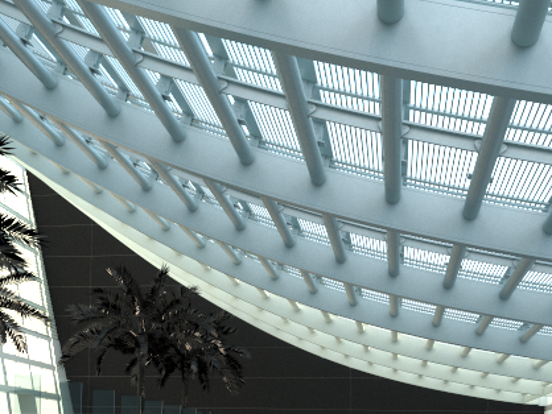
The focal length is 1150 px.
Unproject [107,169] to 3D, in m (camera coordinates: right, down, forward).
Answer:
(-3.13, -0.70, 21.84)

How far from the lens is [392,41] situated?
352 inches

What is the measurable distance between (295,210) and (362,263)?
10.1 ft

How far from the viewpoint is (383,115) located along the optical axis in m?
11.4

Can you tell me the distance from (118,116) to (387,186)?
3.79 metres

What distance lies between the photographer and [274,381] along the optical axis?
149 ft

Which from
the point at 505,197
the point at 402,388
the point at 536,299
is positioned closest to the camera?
the point at 505,197

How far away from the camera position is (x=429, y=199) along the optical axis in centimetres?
1493

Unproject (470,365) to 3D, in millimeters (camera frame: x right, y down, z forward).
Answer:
(5357, 4383, 32362)

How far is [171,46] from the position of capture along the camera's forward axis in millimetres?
12610

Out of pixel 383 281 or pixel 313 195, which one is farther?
pixel 383 281

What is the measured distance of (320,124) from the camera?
45.1 ft

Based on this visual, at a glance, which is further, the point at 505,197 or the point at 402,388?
the point at 402,388

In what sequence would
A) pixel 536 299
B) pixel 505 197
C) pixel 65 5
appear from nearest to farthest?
pixel 65 5, pixel 505 197, pixel 536 299

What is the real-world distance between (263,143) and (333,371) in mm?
30629

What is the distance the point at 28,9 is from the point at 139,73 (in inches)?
56.2

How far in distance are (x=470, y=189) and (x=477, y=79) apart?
15.4 feet

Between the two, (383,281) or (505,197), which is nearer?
(505,197)

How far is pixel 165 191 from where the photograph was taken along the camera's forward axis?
21.6 m

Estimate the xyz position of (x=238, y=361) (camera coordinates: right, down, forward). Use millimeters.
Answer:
(-1382, 5847, 44061)

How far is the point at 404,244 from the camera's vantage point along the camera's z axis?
59.1 feet

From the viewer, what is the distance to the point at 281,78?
11.0 meters

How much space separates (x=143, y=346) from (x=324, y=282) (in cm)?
769
